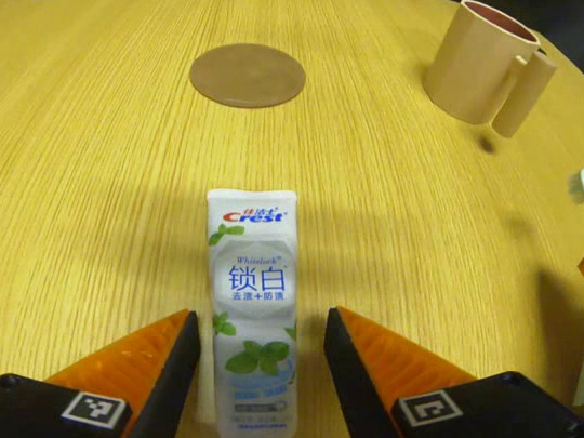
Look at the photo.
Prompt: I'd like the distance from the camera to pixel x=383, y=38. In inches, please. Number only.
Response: 13.2

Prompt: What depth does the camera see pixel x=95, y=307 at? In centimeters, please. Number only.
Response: 14.5

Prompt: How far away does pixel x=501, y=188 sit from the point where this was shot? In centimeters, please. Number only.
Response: 23.5

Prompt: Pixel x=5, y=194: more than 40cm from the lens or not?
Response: nope

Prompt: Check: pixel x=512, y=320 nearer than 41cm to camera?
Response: yep

